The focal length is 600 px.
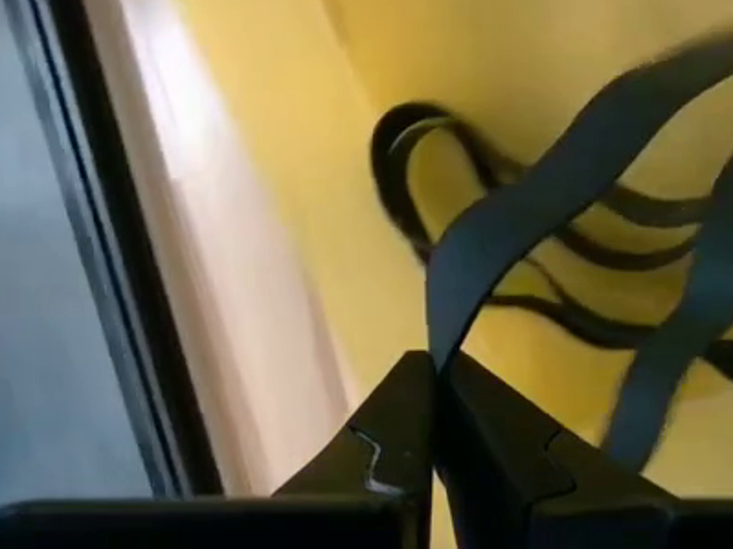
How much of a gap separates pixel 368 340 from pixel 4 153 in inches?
81.44

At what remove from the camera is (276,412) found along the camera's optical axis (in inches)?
11.50

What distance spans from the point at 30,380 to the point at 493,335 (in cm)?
232.2

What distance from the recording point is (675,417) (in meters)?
0.19

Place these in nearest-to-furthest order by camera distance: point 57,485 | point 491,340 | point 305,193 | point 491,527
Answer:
1. point 491,527
2. point 491,340
3. point 305,193
4. point 57,485

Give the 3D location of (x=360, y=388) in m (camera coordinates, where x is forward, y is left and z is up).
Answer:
(0.261, 0.002, -0.050)

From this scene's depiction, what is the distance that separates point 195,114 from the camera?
0.27 meters

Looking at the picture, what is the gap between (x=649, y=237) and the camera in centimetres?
18.4

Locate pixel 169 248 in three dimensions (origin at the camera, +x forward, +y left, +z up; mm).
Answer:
(302, 98, 13)

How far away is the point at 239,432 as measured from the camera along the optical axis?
30.7 cm

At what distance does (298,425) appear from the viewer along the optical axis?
0.29 m

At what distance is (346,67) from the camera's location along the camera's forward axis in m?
0.23

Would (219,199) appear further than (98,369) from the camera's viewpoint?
No

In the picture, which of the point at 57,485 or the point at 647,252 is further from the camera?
the point at 57,485

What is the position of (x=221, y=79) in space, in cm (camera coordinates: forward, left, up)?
(26.1, 6.3, 8.5)

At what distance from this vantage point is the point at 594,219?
192mm

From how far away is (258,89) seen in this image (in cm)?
25.1

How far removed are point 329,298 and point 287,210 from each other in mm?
42

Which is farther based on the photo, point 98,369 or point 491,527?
point 98,369

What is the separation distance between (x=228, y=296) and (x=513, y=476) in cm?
24.2

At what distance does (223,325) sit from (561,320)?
166 mm

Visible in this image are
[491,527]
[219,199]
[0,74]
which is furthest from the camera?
[0,74]

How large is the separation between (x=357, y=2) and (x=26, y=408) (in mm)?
2415
